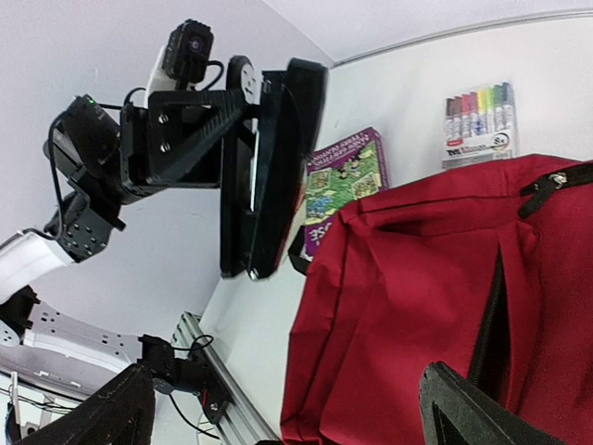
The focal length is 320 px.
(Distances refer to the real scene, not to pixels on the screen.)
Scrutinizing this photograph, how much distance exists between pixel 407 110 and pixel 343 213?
0.798ft

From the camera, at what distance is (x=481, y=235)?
24.5 centimetres

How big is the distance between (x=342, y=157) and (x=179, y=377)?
1.540ft

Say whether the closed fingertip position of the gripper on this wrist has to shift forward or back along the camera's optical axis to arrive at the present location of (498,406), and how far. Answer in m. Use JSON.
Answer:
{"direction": "back", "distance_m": 0.030}

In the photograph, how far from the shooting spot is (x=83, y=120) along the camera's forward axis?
23.6cm

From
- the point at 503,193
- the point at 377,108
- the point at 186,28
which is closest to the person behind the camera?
the point at 186,28

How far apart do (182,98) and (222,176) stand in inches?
2.51

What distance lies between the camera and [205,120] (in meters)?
0.207

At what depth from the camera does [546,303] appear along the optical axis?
19.6 cm

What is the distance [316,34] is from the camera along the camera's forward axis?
0.703 metres

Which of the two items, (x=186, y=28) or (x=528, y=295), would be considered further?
(x=186, y=28)

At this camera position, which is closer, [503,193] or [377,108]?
[503,193]

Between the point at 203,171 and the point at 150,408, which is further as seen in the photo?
the point at 203,171

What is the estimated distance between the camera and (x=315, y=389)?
310 millimetres

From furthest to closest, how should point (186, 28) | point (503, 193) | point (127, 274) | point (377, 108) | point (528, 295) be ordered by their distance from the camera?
point (127, 274)
point (377, 108)
point (503, 193)
point (186, 28)
point (528, 295)

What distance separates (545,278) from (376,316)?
0.559 feet

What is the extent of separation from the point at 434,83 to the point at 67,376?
979mm

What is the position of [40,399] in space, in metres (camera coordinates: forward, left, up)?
(0.529, 0.609, -0.429)

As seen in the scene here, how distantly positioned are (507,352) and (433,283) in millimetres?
87

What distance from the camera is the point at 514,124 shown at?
29.9cm

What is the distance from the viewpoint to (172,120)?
21.0cm

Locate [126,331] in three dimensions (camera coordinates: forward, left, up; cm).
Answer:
(63.2, 37.0, -24.6)

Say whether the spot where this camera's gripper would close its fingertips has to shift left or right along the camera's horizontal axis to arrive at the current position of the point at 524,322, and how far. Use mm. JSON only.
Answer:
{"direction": "right", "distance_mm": 168}

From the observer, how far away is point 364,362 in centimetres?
28.8

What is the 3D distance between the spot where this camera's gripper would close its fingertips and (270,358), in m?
0.406

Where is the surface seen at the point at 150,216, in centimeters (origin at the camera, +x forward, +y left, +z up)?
(62.5, 29.1, 1.4)

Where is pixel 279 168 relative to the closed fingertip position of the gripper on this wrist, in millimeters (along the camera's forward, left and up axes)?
(97, 9, 84)
